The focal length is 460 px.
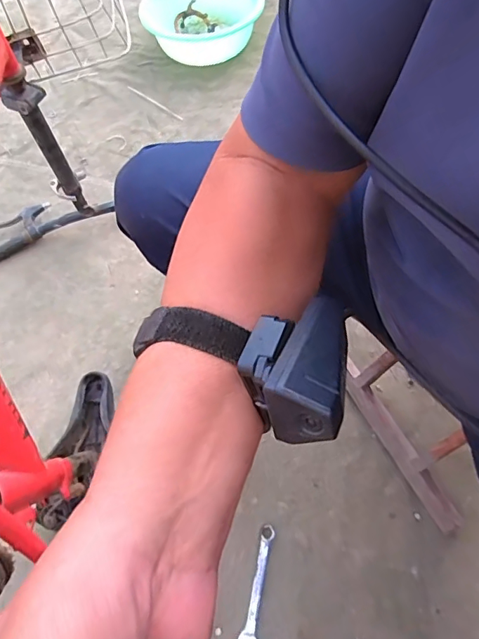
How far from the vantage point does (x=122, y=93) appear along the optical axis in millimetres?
1243

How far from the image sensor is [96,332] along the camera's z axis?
0.90 meters

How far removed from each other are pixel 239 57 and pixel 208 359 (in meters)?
1.28

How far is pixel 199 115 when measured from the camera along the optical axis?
113.8 centimetres

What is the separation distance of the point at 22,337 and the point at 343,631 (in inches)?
27.69

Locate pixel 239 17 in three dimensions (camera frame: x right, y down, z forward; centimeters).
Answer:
(-0.3, -96.6, 135.1)

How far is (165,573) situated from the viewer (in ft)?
0.64

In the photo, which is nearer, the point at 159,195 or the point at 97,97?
the point at 159,195

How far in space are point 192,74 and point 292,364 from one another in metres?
1.27

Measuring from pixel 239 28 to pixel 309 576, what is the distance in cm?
124.3

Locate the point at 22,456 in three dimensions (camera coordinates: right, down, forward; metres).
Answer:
(-0.213, 0.128, 0.463)

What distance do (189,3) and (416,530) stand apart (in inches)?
56.21

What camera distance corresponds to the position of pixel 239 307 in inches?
9.28

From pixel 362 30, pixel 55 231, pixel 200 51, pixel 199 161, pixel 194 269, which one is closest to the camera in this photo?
pixel 362 30

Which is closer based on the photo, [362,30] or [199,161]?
[362,30]

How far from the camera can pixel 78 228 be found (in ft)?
3.24

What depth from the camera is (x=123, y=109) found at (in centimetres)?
119.5

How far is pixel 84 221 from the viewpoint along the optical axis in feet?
3.23

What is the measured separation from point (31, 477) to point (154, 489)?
34.4 centimetres

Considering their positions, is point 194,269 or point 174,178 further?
point 174,178

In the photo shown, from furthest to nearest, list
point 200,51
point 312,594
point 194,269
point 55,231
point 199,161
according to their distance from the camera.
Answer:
point 200,51 → point 55,231 → point 312,594 → point 199,161 → point 194,269

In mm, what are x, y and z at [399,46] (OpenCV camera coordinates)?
(66, -114, 180)

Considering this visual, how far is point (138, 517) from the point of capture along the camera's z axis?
0.19 metres
